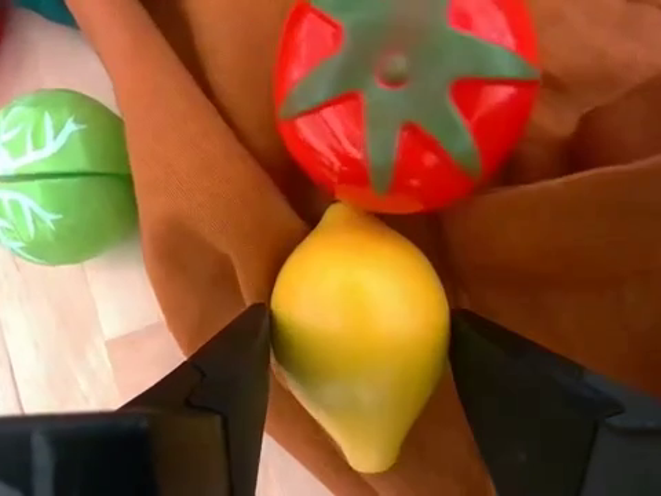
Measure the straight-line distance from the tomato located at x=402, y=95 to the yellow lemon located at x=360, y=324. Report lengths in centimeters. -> Roughly 4.3 centimeters.
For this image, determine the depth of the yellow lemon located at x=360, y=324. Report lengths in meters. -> 0.088 meters, roughly.
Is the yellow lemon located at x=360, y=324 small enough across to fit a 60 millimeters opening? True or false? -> true
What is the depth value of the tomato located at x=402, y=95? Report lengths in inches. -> I'd say 3.0 inches.
